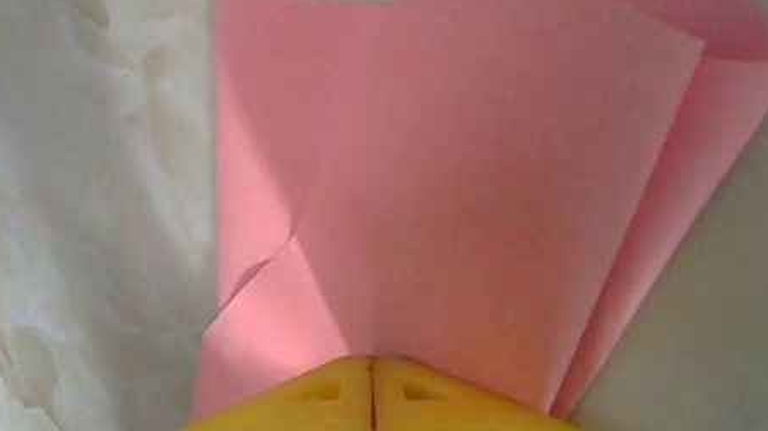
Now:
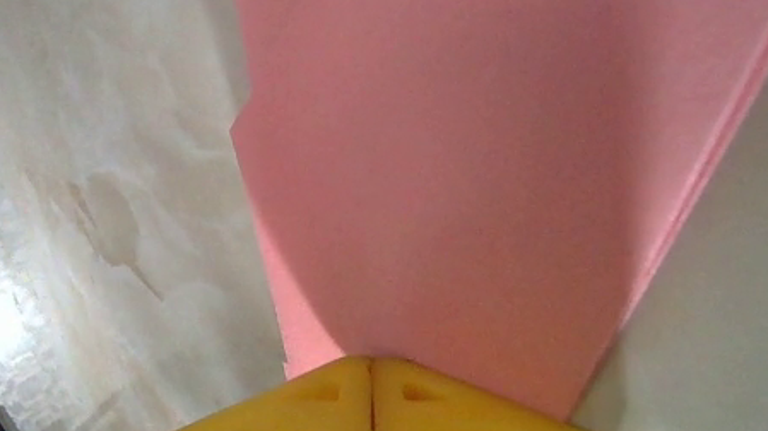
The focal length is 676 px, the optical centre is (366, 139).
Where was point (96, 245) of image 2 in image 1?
[12, 386]
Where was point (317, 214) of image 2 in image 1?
[216, 391]
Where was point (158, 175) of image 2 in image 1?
[84, 338]
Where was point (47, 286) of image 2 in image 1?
out of view
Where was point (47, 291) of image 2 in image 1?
out of view
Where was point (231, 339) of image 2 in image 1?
out of view
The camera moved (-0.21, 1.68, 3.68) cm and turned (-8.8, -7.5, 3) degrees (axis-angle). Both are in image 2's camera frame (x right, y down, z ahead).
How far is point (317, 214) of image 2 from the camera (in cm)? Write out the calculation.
Match in image 1: (216, 391)
Lens distortion: small
Corrected for the turn = (216, 391) rotated by (8.8, 7.5, -3) degrees = (321, 279)
Parallax in y = 279 - 214 = 65 px
Pixels from centre = 279 - 139 = 140 px
Depth = (focal length * move down - pixels from centre * move ahead) / parallax = (676 * 1.68 - 140 * 3.68) / 65 = (1135.68 - 515.2) / 65 = 620.48 / 65 = 9.5 cm
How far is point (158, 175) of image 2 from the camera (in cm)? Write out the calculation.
Match in image 1: (84, 338)
Lens distortion: small
Corrected for the turn = (84, 338) rotated by (8.8, 7.5, -3) degrees = (198, 234)
Parallax in y = 234 - 175 = 59 px
Pixels from centre = 234 - 139 = 95 px
Depth = (focal length * move down - pixels from centre * move ahead) / parallax = (676 * 1.68 - 95 * 3.68) / 59 = (1135.68 - 349.6) / 59 = 786.08 / 59 = 13.3 cm
